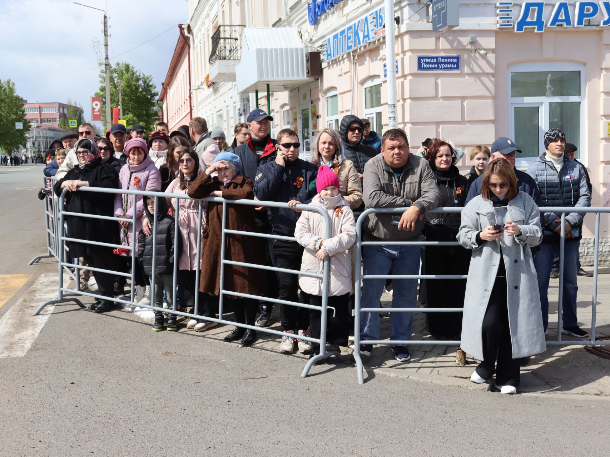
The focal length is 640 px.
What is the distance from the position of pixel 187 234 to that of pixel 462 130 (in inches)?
228

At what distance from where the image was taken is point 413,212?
498 centimetres

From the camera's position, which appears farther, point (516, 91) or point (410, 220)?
point (516, 91)

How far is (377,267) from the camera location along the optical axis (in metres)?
5.32

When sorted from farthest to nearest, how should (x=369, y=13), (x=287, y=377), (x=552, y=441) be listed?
(x=369, y=13), (x=287, y=377), (x=552, y=441)

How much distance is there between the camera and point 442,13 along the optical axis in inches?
377

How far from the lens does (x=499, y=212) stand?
15.1 feet

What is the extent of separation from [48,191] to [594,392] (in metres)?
7.64

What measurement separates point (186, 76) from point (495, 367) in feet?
145

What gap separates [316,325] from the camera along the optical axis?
209 inches

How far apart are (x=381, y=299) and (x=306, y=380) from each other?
2.61 meters

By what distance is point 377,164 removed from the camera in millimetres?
5344

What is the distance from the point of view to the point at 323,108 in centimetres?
1438

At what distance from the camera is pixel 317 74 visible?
565 inches

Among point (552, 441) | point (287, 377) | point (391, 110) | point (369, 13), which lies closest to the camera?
point (552, 441)

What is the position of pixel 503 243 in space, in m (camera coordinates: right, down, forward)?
(1.42, 0.11, 4.55)

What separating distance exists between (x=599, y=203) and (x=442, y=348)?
240 inches

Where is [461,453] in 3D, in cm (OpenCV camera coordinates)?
(88, 127, 359)

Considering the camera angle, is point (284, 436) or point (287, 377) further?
point (287, 377)

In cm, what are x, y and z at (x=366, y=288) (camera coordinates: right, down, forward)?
(52, 51, 539)

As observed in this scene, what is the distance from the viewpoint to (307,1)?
14.5m

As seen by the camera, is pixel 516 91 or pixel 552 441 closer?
pixel 552 441

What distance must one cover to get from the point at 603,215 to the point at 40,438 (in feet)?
31.1
